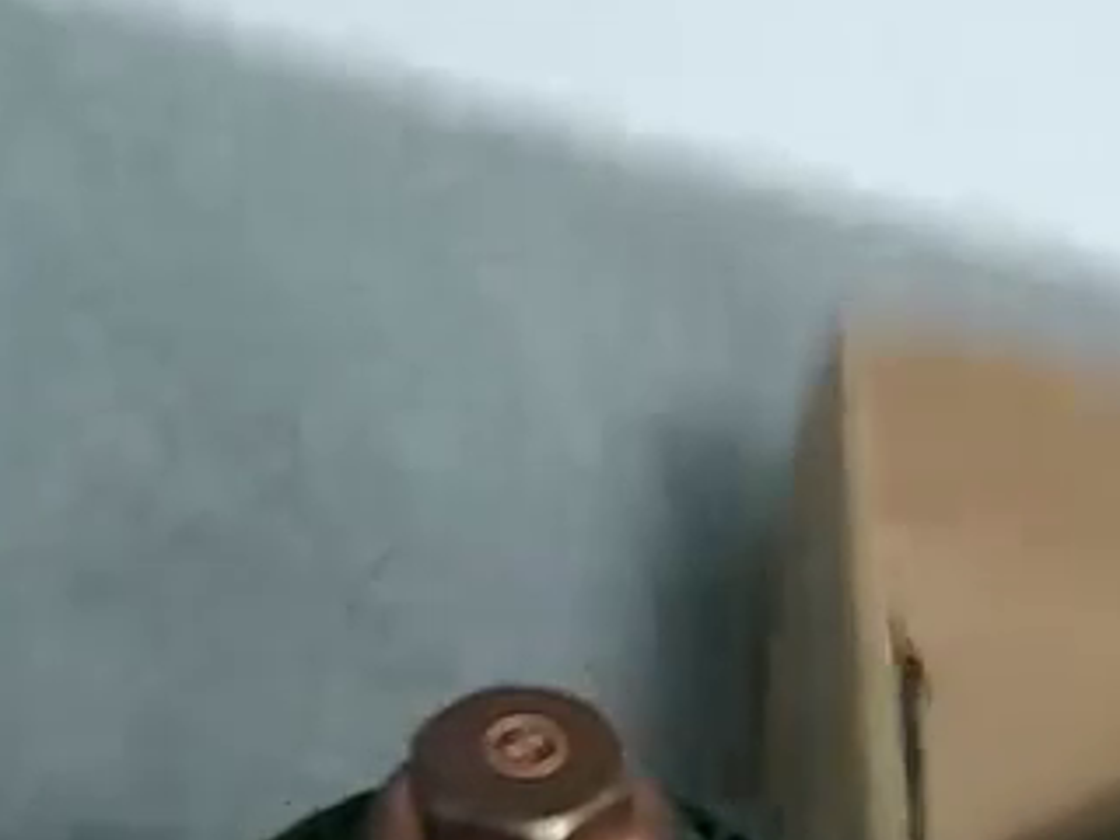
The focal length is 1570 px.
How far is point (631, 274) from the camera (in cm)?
42.9
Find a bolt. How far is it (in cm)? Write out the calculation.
Position in the image: (519, 785)
Edges: (411, 794), (631, 794)
Apparent span = 631 - 411 = 220 px
True span ≈ 1.6 cm
Depth = focal length * true span / apparent span = 1570 * 1.6 / 220 = 11.4 cm
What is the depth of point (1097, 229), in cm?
43.0
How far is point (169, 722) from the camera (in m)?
0.266
